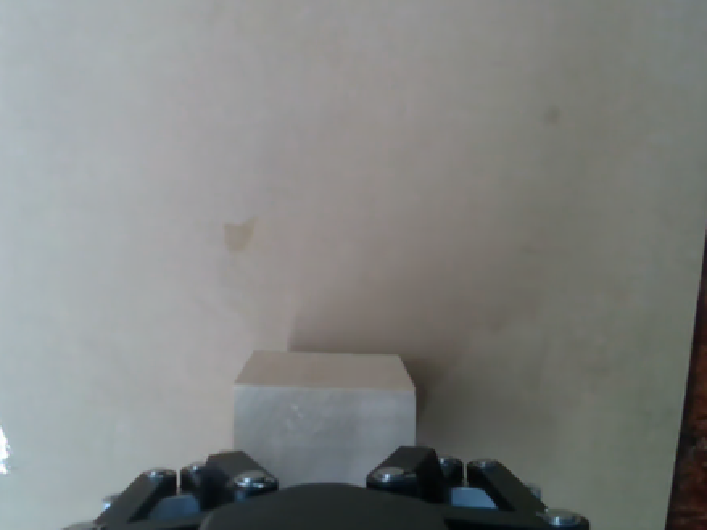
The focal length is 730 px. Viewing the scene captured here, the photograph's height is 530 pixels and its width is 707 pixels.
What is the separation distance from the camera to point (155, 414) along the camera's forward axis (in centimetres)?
30.6

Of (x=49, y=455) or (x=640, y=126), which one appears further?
(x=49, y=455)

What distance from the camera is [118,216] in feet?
0.968

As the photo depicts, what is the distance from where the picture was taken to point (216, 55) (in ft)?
0.934

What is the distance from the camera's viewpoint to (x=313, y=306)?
11.72 inches

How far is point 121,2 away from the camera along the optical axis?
28.3 centimetres

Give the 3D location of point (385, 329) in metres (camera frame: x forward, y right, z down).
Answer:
(0.299, 0.013, 0.026)

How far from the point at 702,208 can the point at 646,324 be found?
51 mm

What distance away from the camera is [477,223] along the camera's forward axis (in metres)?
0.292

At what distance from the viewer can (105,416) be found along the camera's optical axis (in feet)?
1.007

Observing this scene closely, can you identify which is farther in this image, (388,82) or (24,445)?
(24,445)

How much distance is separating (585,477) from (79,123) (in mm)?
254

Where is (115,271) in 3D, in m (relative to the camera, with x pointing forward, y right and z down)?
(0.298, -0.098, 0.003)

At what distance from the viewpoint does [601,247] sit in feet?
0.963

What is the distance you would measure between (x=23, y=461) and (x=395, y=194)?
196mm

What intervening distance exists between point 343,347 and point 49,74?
0.162 meters

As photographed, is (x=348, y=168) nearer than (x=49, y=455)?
Yes

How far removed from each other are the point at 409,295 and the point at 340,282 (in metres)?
0.029

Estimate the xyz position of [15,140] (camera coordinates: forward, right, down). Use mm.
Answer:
(293, -138, -50)

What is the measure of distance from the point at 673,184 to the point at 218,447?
0.700ft

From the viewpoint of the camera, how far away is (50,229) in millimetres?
297
